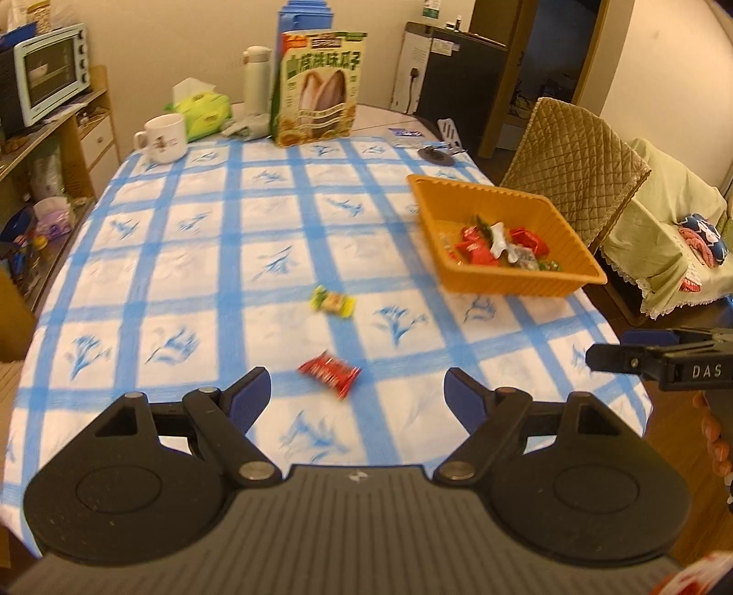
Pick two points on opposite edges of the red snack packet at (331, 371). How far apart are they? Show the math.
True size: about 4.4 cm
Opposite edges: (313, 358), (350, 385)
Size in the image = sqrt((350 - 313)^2 + (385 - 358)^2) = 46 px
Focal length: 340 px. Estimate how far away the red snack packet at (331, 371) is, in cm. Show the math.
Distance = focal length * true size / size in the image = 340 * 4.4 / 46 = 32.5 cm
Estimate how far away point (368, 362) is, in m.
0.34
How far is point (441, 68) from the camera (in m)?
0.94
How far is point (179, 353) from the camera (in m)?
0.31
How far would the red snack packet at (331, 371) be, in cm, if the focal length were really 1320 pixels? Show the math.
Distance = focal length * true size / size in the image = 1320 * 4.4 / 46 = 126.3 cm
